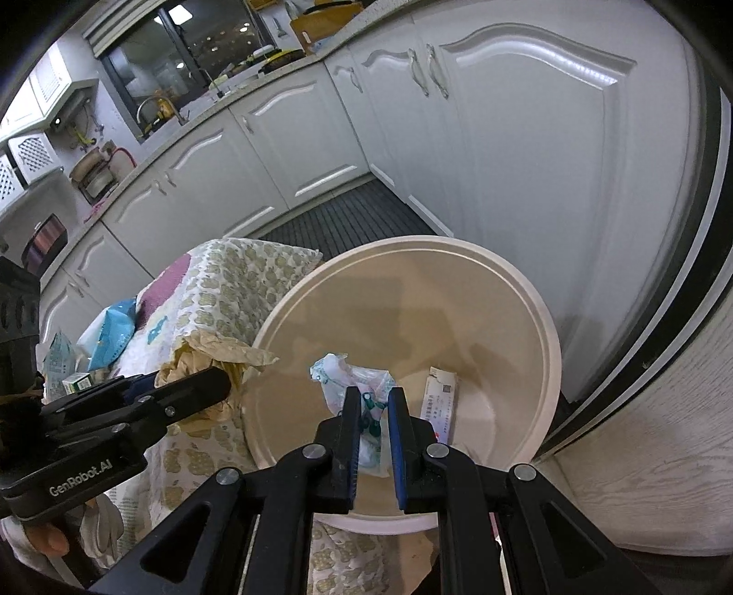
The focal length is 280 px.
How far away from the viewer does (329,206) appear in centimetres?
132.1

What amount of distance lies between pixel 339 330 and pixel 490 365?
20.0 cm

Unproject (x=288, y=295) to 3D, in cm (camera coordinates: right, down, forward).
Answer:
(-8.5, -3.2, 29.1)

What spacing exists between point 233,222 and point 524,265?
53.81 inches

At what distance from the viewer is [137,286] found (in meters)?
1.15

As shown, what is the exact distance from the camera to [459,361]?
1.358 ft

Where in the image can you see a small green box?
(78,382)

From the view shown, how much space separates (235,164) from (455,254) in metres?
1.28

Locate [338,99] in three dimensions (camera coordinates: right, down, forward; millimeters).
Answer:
(-140, -1038, 982)

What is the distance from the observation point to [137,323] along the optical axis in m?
0.28

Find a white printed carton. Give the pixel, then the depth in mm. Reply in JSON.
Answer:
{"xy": [440, 403], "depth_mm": 407}

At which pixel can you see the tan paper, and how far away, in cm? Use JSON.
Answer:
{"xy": [220, 355], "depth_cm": 13.6}

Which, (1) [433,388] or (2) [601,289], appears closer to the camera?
(2) [601,289]

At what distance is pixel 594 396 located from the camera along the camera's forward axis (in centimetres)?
21.2

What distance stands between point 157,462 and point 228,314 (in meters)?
0.15

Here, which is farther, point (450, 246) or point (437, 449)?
point (450, 246)

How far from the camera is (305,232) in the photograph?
4.111ft

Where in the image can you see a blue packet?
[115, 330]

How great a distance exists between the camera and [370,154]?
1.13 meters

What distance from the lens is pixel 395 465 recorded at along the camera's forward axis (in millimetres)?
81

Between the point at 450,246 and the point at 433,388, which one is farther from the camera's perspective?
the point at 433,388
